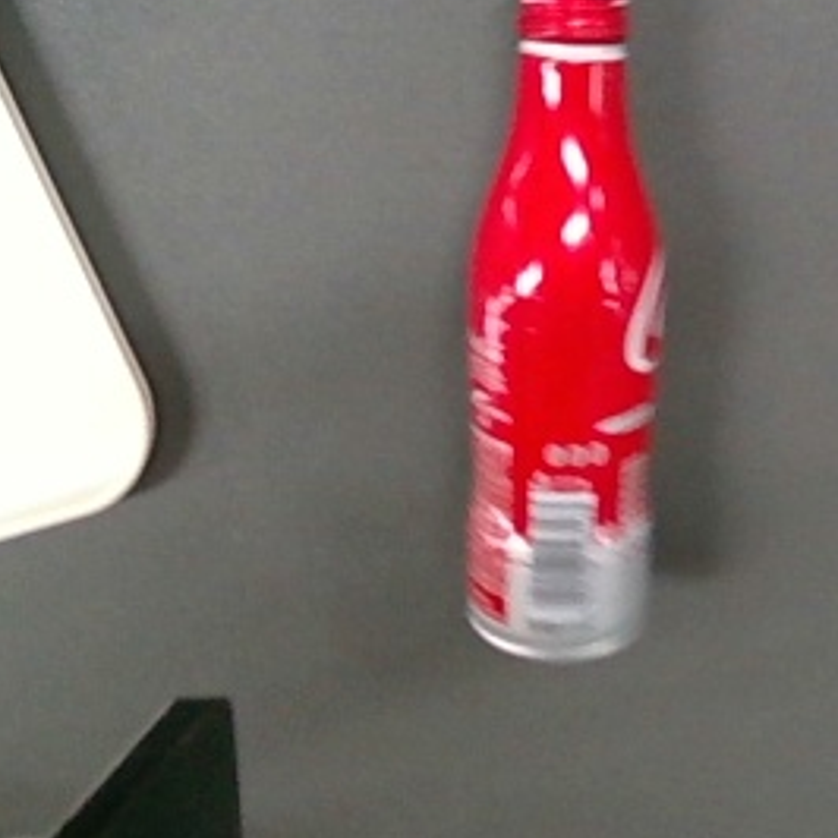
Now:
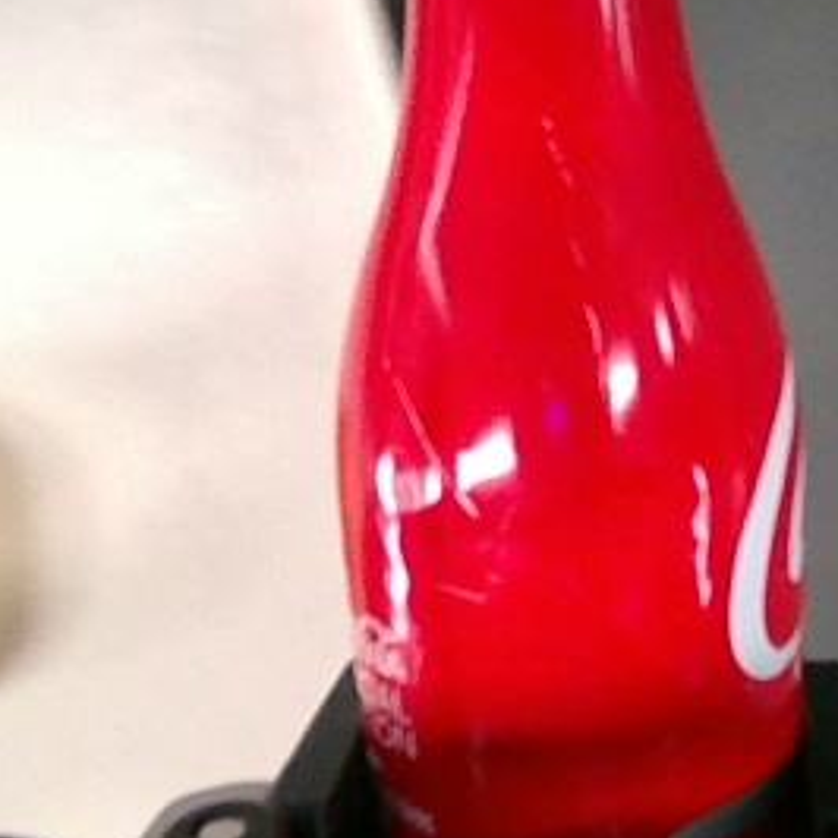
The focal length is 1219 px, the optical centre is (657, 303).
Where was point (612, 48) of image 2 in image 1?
moved
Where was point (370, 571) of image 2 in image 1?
moved
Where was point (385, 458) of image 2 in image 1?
moved
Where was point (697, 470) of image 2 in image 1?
moved
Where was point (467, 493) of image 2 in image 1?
moved
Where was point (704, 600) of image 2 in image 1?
moved
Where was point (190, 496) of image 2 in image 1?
out of view
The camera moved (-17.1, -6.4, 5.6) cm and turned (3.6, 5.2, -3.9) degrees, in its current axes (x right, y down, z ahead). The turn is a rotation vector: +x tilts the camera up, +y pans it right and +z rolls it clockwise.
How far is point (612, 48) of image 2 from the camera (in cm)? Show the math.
In image 1: it moved, so can't triangulate
Estimated depth ≈ 11.3 cm
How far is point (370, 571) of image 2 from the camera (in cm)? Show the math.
In image 1: it moved, so can't triangulate
Estimated depth ≈ 11.8 cm
